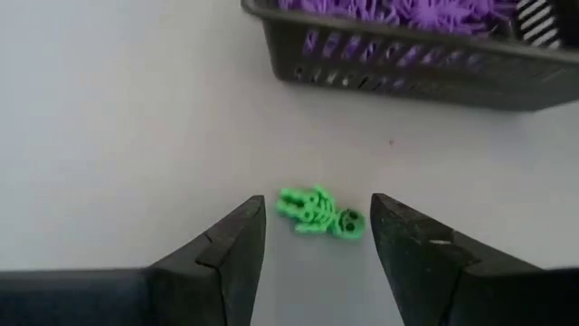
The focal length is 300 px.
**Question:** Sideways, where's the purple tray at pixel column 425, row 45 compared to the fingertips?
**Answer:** Right 0.033 m

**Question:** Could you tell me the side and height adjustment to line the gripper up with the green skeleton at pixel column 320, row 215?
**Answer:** Right 0.002 m and down 0.005 m

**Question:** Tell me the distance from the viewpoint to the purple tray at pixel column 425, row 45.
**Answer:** 0.093 m

